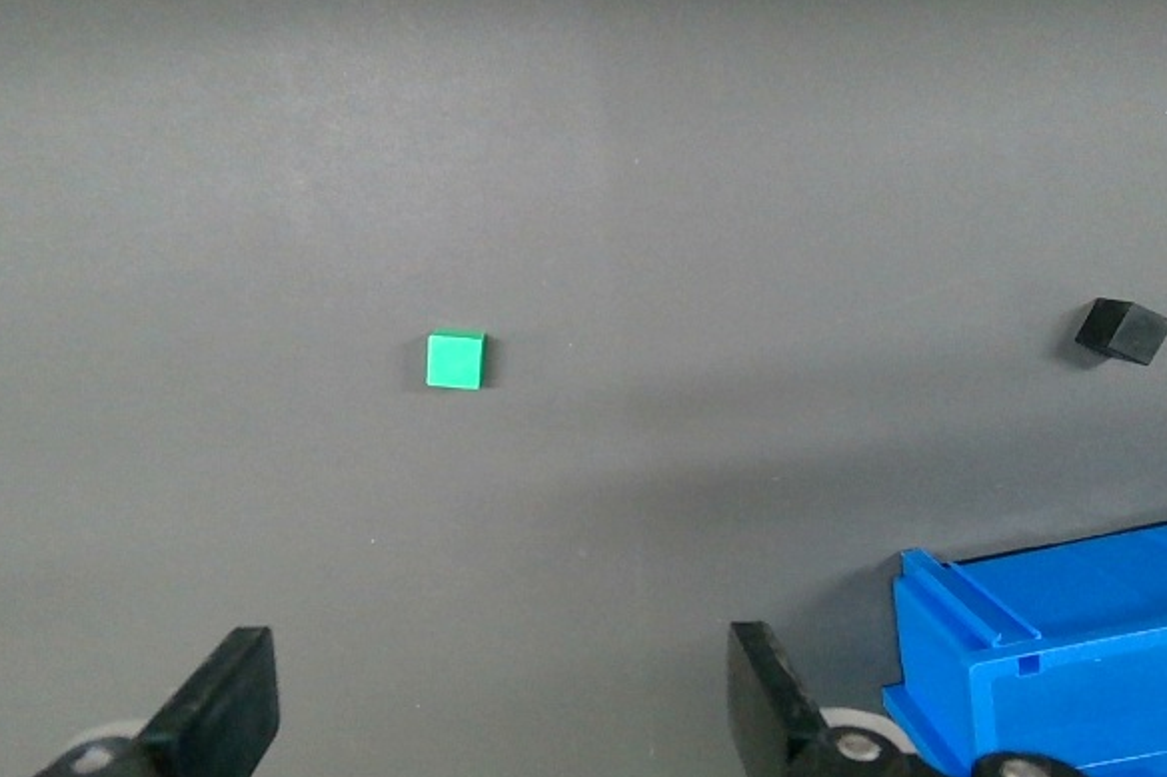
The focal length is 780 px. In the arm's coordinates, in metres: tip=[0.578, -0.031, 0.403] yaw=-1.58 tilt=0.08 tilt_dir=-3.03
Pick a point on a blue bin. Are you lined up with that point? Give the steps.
Blue bin: pixel (1042, 650)
Going straight down, the gripper lands at: (533, 374)
Offset right in the picture: about 0.296 m
Offset up in the picture: about -0.148 m
Picture right, in the arm's axes = (cos(yaw), sin(yaw)) = (cos(-1.58), sin(-1.58)) = (-0.009, -1.000)
Picture up, in the arm's axes = (-sin(yaw), cos(yaw)) = (1.000, -0.009)
Move = offset right * picture right + offset up * picture up = 0.296 * (-0.009, -1.000) + (-0.148) * (1.000, -0.009) = (-0.151, -0.295) m
Goal = tip + move = (0.578, -0.031) + (-0.151, -0.295) = (0.427, -0.326) m
Length of the move = sqrt((-0.151)^2 + (-0.295)^2) = 0.331 m
Lined up (within 0.02 m)? 0.331 >= 0.02, so no
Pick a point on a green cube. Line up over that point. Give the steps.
Green cube: pixel (456, 354)
Going straight down, the gripper lands at: (533, 374)
Offset right in the picture: about -0.052 m
Offset up in the picture: about 0.020 m
Picture right, in the arm's axes = (cos(yaw), sin(yaw)) = (cos(-1.58), sin(-1.58)) = (-0.009, -1.000)
Picture up, in the arm's axes = (-sin(yaw), cos(yaw)) = (1.000, -0.009)
Move = offset right * picture right + offset up * picture up = -0.052 * (-0.009, -1.000) + 0.020 * (1.000, -0.009) = (0.020, 0.052) m
Goal = tip + move = (0.578, -0.031) + (0.020, 0.052) = (0.598, 0.021) m
Length of the move = sqrt(0.020^2 + 0.052^2) = 0.056 m
Lined up before the move (within 0.02 m)? 0.056 >= 0.02, so no
